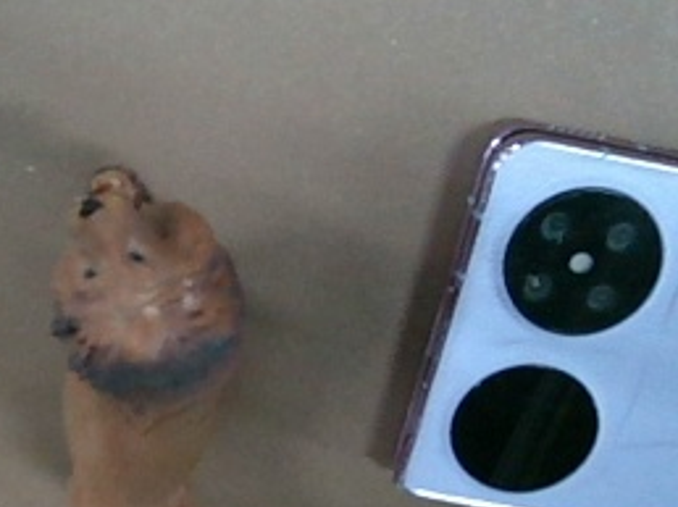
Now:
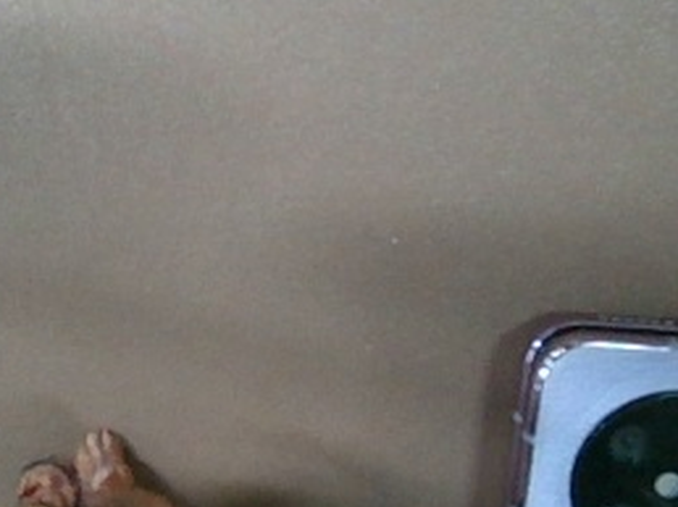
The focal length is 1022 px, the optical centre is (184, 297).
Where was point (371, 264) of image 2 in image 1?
[371, 59]
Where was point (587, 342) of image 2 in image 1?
[536, 142]
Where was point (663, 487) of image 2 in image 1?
[576, 264]
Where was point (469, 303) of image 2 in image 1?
[445, 102]
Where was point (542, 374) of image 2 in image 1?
[496, 166]
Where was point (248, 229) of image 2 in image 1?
[273, 17]
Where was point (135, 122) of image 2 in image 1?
out of view
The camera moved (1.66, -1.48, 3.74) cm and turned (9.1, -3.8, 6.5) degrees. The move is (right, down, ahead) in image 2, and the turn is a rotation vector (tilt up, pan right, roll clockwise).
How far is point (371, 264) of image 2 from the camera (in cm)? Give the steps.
Same point in image 1: (371, 59)
Lens distortion: small
Without the rotation = (371, 59) rotated by (-9.1, 3.8, -6.5) degrees = (417, 200)
Parallax in y = 200 - 264 = -64 px
Pixels from centre = 200 - 297 = -97 px
Depth = (focal length * move down - pixels from centre * move ahead) / parallax = (1022 * (-1.48) - (-97) * 3.74) / (-64) = (-1512.56 - (-362.78)) / (-64) = -1149.78 / (-64) = 18.0 cm
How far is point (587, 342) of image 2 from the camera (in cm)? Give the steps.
Same point in image 1: (536, 142)
Lens distortion: small
Without the rotation = (536, 142) rotated by (-9.1, 3.8, -6.5) degrees = (597, 260)
Parallax in y = 260 - 342 = -82 px
Pixels from centre = 260 - 297 = -37 px
Depth = (focal length * move down - pixels from centre * move ahead) / parallax = (1022 * (-1.48) - (-37) * 3.74) / (-82) = (-1512.56 - (-138.38)) / (-82) = -1374.18 / (-82) = 16.8 cm
